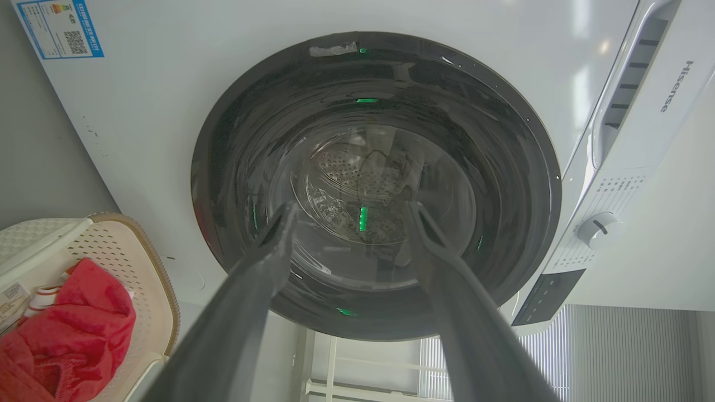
> The spot at pixel (x=553, y=112) is it farther from camera than the spot at pixel (x=353, y=301)? (Y/N)
N
> How far is the spot at pixel (x=91, y=295) located from the spot at pixel (x=456, y=50) in inches? Digits only.
25.1
> Work out how far the spot at pixel (x=626, y=135) is from the camera's viewpoint. [inches] Digits only.
13.4
> Using depth, how far is the spot at pixel (x=61, y=86) from the spot at pixel (x=626, y=135) in inches? Digits only.
31.7
> The spot at pixel (x=91, y=295) and the spot at pixel (x=456, y=50): which of them is farther from the lens?
spot at pixel (x=91, y=295)
> How much distance separates the camera from the spot at pixel (x=61, y=86) in inches? Digits only.
15.2
> what depth is the spot at pixel (x=252, y=109) at
[inches] Digits only.
13.0
